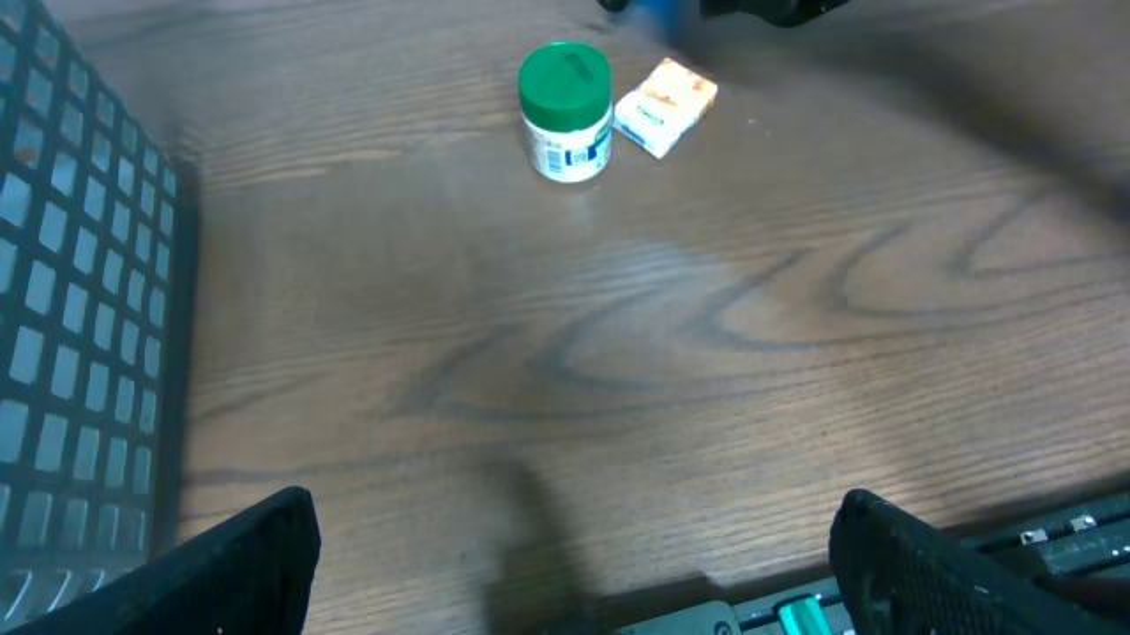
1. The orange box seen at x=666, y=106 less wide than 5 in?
Yes
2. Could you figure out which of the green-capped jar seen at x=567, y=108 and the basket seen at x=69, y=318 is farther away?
The green-capped jar
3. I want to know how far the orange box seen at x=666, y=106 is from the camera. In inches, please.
17.8 in
